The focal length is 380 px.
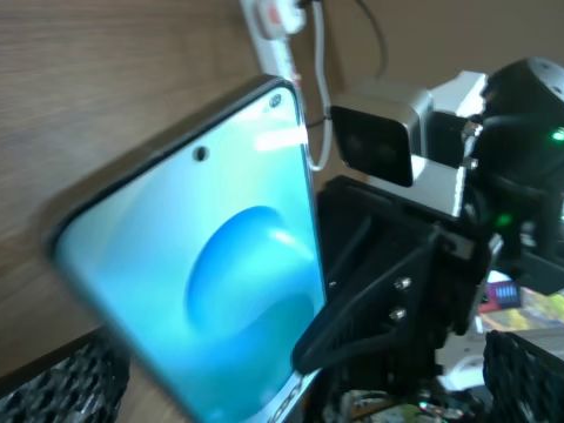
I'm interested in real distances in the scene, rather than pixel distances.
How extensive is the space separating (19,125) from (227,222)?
18.1 cm

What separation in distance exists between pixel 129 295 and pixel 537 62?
23.0cm

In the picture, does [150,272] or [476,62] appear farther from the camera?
[476,62]

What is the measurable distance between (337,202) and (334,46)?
2.305 feet

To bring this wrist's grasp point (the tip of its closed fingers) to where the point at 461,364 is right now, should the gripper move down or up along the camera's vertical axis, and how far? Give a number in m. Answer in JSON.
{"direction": "down", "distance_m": 0.145}

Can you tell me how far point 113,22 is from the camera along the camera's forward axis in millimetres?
285

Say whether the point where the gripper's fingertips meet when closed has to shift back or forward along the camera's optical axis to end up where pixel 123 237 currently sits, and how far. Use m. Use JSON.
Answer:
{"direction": "back", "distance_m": 0.018}

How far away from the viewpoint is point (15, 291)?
205mm

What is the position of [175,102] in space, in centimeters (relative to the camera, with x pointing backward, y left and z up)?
(-33.3, 9.0, 9.3)

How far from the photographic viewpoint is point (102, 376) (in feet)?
0.29

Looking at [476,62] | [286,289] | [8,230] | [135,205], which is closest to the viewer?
[135,205]

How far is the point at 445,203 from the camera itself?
18.3 centimetres

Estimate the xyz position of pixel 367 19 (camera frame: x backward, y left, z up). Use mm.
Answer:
(-791, -180, 406)

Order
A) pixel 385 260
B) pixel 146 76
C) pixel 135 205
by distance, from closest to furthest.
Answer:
pixel 135 205
pixel 385 260
pixel 146 76

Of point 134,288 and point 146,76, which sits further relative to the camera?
point 146,76

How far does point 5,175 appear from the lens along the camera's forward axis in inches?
8.21

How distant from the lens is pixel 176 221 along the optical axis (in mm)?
87

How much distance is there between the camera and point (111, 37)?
282mm

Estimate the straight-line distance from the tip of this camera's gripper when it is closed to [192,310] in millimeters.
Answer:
32

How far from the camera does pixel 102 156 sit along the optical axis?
262 mm

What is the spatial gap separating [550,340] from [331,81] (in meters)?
0.57

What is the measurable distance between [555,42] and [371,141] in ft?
2.53

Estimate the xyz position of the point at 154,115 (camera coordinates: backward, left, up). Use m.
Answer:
(-0.310, 0.100, 0.076)

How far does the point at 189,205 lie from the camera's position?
0.288 feet

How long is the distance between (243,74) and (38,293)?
31.9 centimetres

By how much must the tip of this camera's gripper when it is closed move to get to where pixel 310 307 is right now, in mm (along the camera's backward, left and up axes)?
(-53, -4, -3)
